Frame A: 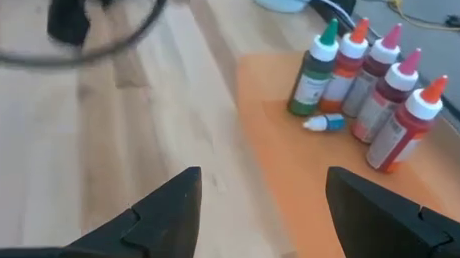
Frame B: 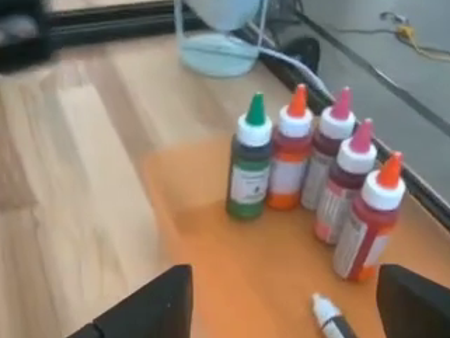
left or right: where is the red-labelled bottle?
right
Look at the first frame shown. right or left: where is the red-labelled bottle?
right
